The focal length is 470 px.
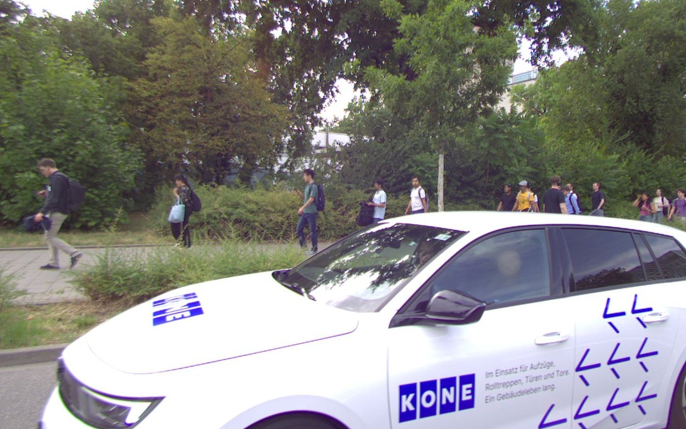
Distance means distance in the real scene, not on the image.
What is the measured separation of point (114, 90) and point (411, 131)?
13880mm

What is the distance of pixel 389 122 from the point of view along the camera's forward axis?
16761 millimetres

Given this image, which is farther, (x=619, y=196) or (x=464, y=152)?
(x=619, y=196)

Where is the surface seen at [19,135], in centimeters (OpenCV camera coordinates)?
(-750, -178, 1128)

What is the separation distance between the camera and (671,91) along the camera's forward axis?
18.6 meters

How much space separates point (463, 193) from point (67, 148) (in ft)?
37.6

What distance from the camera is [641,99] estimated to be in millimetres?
20658

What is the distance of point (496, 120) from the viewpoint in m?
14.0

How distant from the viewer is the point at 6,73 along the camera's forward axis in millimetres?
12613

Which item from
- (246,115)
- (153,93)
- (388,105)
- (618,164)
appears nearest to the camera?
(388,105)

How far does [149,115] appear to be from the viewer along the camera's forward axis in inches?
969

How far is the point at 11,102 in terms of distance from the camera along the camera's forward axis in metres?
12.2

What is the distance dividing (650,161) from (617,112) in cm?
320

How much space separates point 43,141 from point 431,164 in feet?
34.4

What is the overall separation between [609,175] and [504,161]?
17.2 feet

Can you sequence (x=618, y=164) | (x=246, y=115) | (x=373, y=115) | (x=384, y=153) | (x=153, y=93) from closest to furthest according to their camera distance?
(x=384, y=153)
(x=373, y=115)
(x=618, y=164)
(x=153, y=93)
(x=246, y=115)

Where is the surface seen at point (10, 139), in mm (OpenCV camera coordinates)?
(-7814, -1722, 11422)

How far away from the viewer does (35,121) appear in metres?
12.0

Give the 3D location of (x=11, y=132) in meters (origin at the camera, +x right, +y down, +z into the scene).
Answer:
(-7.65, -1.82, 11.22)

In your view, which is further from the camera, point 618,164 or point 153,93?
point 153,93

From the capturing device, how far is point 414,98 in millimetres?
6279

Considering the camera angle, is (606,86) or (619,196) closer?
(619,196)

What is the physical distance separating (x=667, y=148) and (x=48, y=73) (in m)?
26.0
